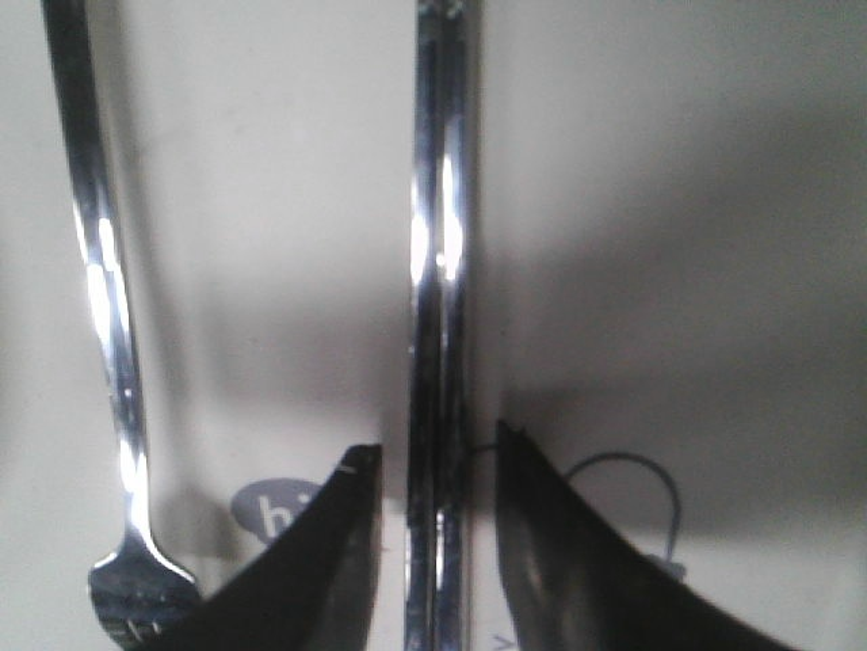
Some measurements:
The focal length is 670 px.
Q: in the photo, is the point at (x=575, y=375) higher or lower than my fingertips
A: higher
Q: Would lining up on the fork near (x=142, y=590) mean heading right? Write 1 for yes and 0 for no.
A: 0
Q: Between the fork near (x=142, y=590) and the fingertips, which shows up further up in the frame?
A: the fingertips
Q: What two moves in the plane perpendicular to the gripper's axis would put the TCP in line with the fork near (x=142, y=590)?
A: left: 5.9 cm and down: 2.6 cm
